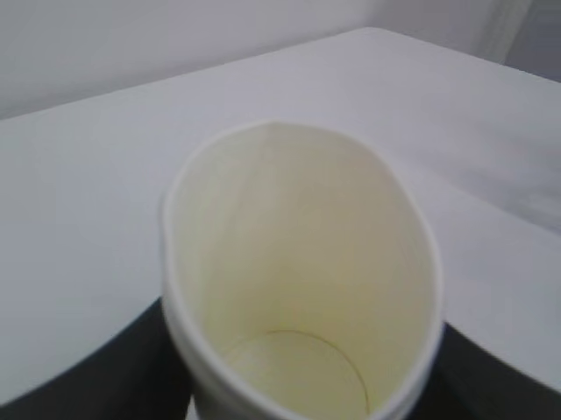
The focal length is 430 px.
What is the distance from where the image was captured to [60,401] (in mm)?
65

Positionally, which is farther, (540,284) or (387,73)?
(387,73)

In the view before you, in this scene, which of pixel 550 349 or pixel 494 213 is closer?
pixel 550 349

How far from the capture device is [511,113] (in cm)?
49.3

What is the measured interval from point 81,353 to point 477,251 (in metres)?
0.233

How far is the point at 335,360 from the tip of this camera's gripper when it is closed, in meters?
0.029

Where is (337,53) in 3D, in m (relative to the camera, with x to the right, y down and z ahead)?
(0.079, -0.196, 0.597)

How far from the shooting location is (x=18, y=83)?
1.219 feet

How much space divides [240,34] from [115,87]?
6.98 inches

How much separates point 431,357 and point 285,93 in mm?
403

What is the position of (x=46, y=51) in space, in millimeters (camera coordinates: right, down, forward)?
(-202, -125, 375)

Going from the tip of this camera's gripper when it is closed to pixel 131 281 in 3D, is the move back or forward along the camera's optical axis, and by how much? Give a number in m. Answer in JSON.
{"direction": "forward", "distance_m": 0.102}

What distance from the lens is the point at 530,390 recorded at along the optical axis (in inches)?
2.64

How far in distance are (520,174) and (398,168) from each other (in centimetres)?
11.1

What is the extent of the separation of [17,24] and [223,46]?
23.5 centimetres

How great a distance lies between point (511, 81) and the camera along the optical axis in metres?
0.594

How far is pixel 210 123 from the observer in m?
0.376

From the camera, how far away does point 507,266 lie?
0.889 feet

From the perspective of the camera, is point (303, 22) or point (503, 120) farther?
point (303, 22)

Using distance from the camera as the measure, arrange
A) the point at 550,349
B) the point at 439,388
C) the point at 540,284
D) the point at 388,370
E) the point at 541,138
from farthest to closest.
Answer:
1. the point at 541,138
2. the point at 540,284
3. the point at 550,349
4. the point at 388,370
5. the point at 439,388

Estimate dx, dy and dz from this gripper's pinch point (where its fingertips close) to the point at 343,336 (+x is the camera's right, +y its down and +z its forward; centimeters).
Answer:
(1.7, 1.1, 1.1)

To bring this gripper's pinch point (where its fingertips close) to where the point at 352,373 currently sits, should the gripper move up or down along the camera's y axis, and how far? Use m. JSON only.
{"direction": "down", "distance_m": 0.022}

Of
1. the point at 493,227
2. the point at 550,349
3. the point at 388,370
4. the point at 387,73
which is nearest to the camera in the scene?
the point at 388,370

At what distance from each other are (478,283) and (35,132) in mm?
325

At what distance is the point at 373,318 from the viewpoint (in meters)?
0.113

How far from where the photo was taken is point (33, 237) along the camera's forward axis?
23.9cm

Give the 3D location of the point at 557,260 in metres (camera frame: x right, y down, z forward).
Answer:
(0.180, 0.042, 0.283)
